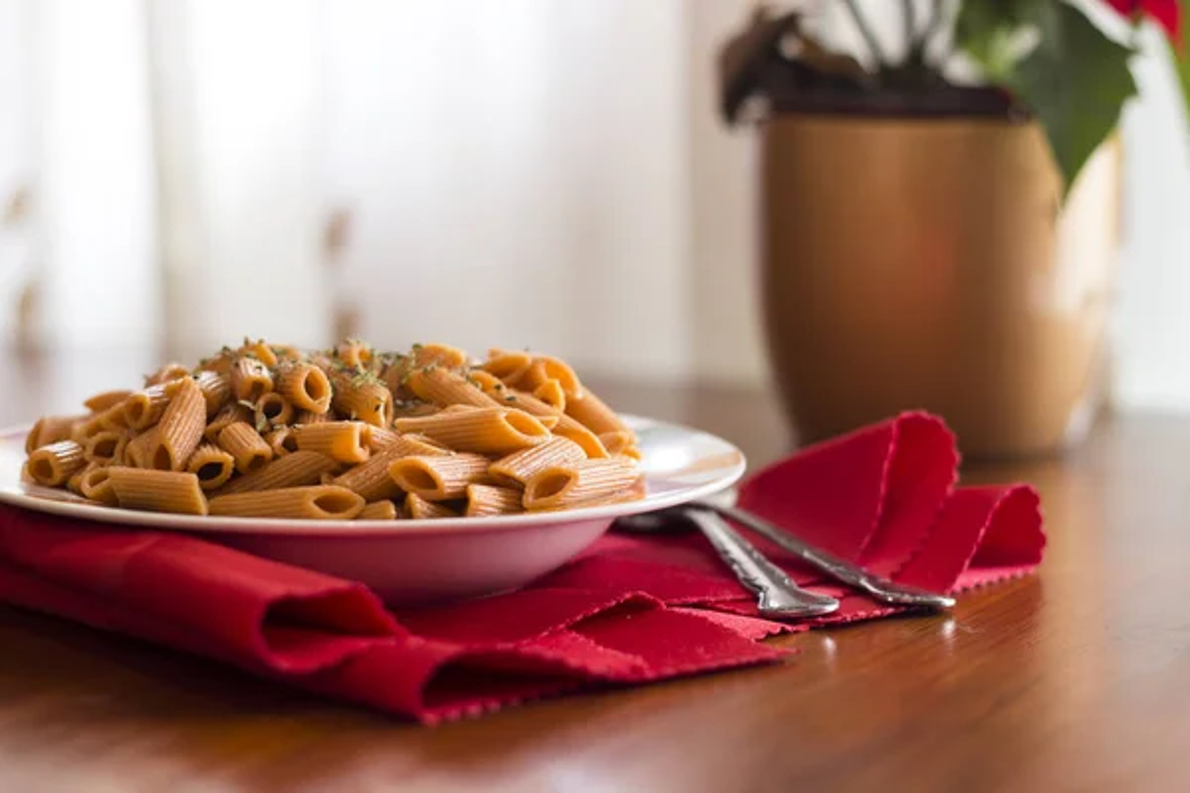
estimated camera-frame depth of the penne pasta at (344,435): 0.829 m
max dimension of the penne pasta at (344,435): 0.188 m
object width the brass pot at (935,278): 0.159 m
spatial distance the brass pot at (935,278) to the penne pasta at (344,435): 0.398 m
